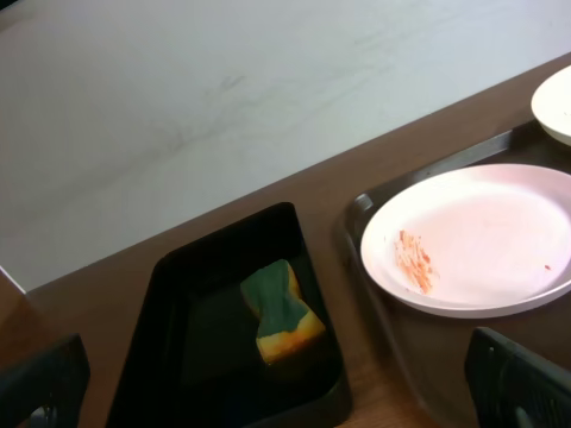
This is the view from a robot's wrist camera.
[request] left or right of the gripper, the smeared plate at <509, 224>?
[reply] right
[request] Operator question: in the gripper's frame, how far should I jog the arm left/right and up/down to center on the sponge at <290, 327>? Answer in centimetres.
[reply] right 0.9 / down 14.8
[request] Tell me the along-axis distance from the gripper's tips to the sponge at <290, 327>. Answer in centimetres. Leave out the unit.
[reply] 17.1
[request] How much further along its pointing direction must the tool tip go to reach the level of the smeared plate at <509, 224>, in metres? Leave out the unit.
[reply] 0.229
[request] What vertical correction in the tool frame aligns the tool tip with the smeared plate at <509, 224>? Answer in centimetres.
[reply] down 8.3
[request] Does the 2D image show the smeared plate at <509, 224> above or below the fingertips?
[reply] above
